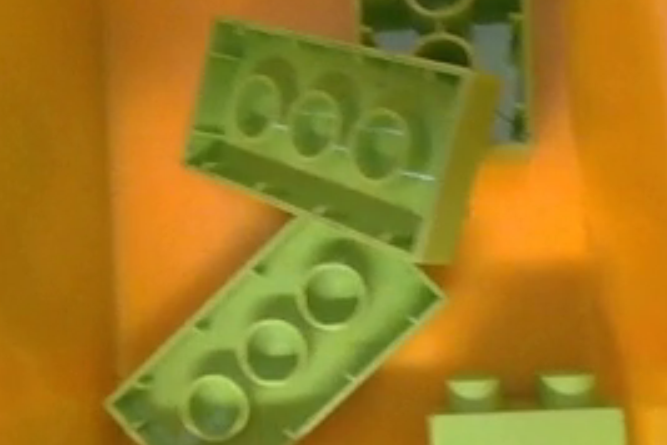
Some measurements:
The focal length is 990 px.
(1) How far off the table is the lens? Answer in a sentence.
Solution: The camera is 20.5 cm above the table.
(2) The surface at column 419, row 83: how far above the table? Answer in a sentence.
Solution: The surface at column 419, row 83 is 3.5 cm above the table.
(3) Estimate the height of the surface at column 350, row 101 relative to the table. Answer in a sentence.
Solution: Measured up from the table, the surface at column 350, row 101 is at 3.0 cm.
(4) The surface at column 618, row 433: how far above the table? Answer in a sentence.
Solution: Measured up from the table, the surface at column 618, row 433 is at 3.5 cm.
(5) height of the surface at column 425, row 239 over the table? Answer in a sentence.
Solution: The surface at column 425, row 239 is 3.7 cm above the table.
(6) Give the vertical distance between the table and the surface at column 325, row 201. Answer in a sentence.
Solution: Relative to the table, the height of the surface at column 325, row 201 is 2.4 cm.
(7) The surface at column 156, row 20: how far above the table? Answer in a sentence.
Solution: The surface at column 156, row 20 is 0.0 cm above the table.
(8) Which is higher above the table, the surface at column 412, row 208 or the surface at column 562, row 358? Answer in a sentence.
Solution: The one that's higher is the surface at column 412, row 208.
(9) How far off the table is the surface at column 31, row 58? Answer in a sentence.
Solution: Measured up from the table, the surface at column 31, row 58 is at 3.9 cm.
